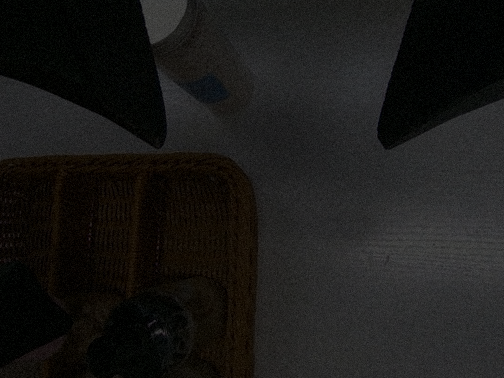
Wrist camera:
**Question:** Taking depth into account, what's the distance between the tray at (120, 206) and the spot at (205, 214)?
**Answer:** 9.9 centimeters

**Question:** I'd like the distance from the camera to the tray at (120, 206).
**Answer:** 39.3 centimeters

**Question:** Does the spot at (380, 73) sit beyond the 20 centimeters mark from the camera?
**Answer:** yes

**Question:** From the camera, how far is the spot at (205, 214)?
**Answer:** 36.6 centimeters

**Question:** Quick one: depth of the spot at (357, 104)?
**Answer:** 34.1 centimeters

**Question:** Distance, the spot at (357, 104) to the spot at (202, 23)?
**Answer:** 16.3 centimeters

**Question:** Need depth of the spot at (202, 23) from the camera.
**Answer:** 25.4 centimeters

